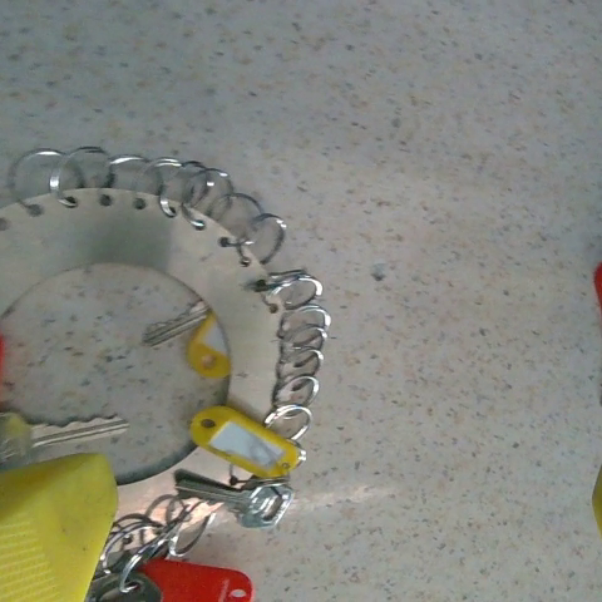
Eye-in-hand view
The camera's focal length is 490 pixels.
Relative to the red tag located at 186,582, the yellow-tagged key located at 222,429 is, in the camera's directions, 15 mm right, 62 mm up and 0 mm back.
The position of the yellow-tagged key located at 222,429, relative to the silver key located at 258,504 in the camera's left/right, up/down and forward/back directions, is 11 mm left, 40 mm up and 22 mm back.
